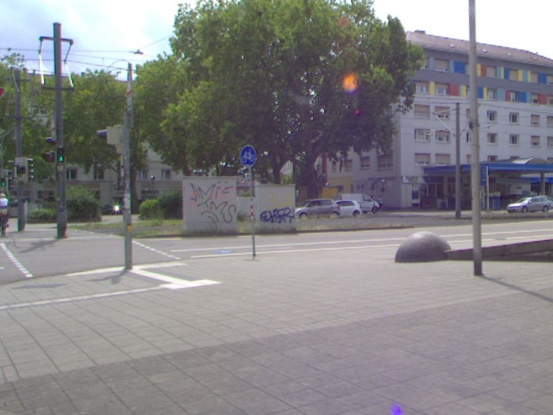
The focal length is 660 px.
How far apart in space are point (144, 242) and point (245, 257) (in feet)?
22.0

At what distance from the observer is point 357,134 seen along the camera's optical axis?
55.5 m

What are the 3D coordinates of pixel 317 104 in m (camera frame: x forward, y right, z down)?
(65.04, 4.19, -9.72)

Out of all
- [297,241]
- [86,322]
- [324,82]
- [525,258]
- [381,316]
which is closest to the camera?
[381,316]

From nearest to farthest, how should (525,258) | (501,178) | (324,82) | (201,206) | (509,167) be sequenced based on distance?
1. (525,258)
2. (201,206)
3. (324,82)
4. (509,167)
5. (501,178)

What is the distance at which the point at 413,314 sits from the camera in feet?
23.9

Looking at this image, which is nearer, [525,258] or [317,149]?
[525,258]

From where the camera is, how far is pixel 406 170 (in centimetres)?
7669

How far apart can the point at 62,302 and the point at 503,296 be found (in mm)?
6680

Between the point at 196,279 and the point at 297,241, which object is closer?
the point at 196,279

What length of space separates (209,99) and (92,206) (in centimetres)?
1348

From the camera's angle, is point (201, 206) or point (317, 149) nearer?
point (201, 206)

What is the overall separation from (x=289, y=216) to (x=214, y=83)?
1487 inches

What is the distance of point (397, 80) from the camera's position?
57695 millimetres

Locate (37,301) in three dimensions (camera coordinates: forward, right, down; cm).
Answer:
(1097, -369, 142)

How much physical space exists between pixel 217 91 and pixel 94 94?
1016 inches

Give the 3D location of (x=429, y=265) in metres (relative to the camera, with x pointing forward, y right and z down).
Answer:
(12.55, 3.00, 1.08)

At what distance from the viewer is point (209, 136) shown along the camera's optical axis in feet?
191

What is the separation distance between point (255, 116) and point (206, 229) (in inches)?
1199

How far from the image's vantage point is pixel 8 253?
65.2 ft

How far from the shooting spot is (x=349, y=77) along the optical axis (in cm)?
5318

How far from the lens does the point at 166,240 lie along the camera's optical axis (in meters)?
23.8

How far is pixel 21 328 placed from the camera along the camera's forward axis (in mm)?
8046
